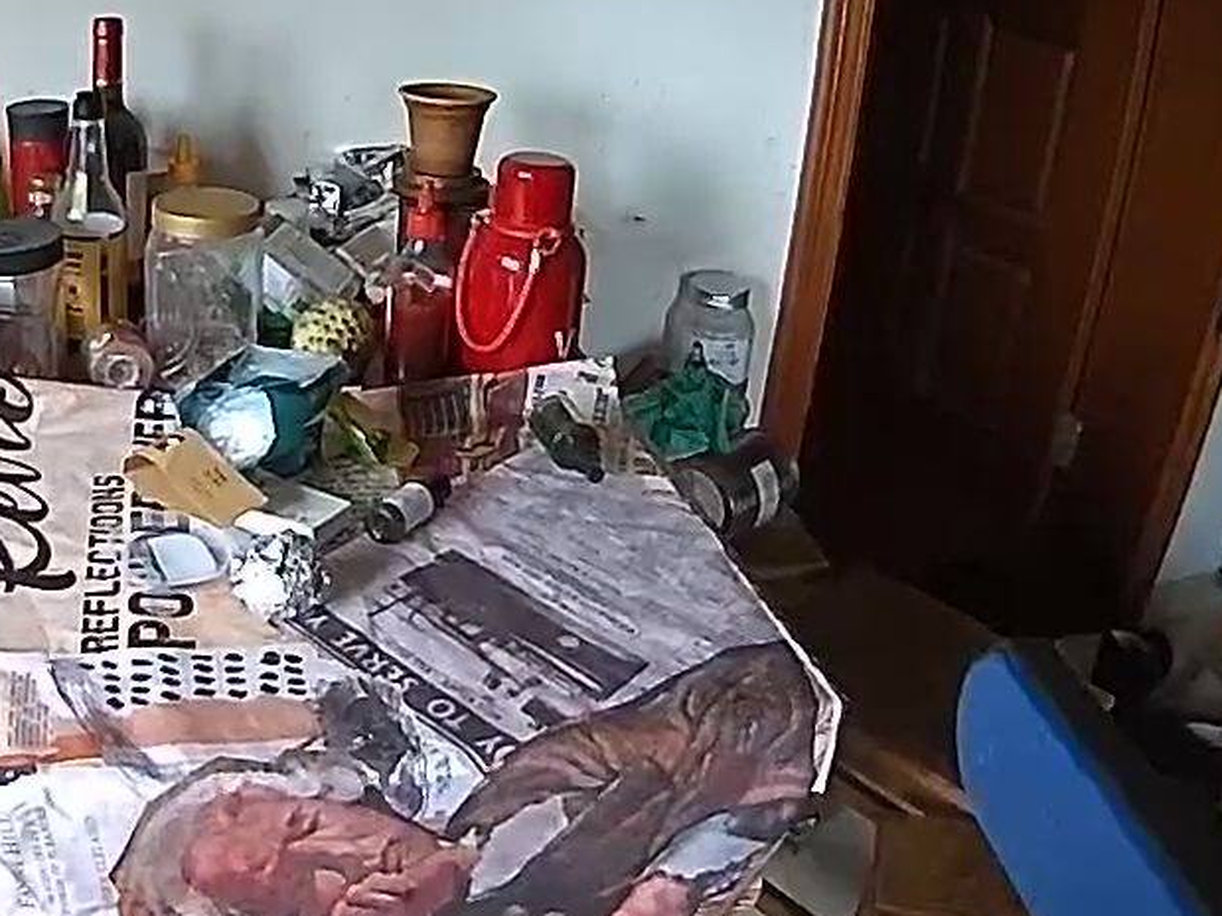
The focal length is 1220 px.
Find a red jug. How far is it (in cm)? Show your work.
Position in the image: (524, 259)
Edge pixels: (519, 152), (519, 368)
Span in the image = 368 − 152 = 216 px
Real span ≈ 17.3 cm
Distance = focal length × real span / span in the image = 1220 × 17.3 / 216 = 97.7 cm
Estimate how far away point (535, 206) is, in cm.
96.0
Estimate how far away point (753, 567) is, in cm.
127.2
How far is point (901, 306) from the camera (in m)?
2.331
